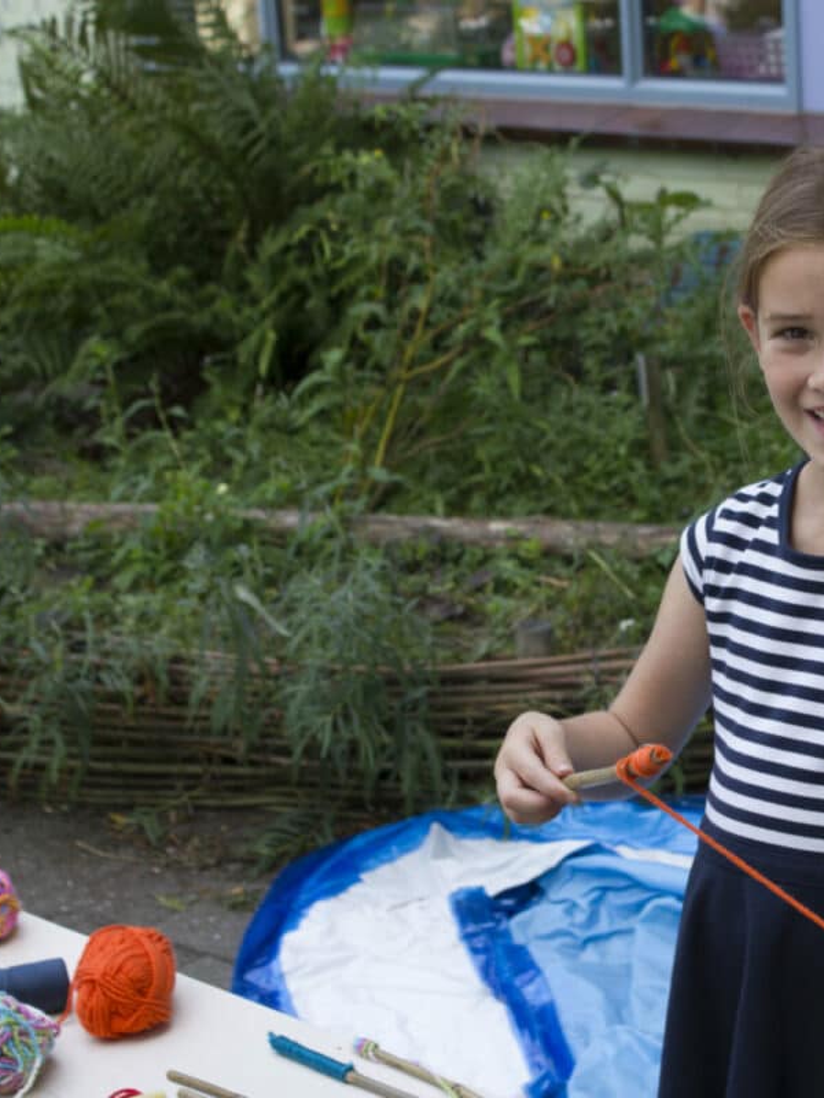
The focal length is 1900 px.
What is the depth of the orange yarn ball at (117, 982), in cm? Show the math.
Edges: (120, 924), (120, 1041)
Real size ≈ 14.7 cm
Size in the image = 1041 - 924 = 117 px
Depth = focal length * real size / size in the image = 1900 * 14.7 / 117 = 238.7 cm
